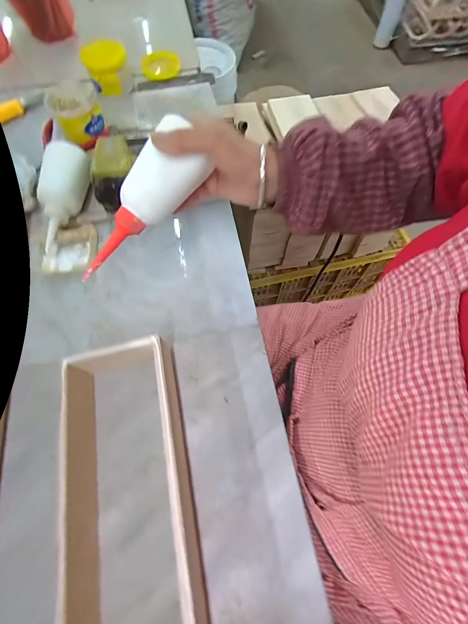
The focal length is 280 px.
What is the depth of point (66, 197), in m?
0.380
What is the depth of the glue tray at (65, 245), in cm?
39.7
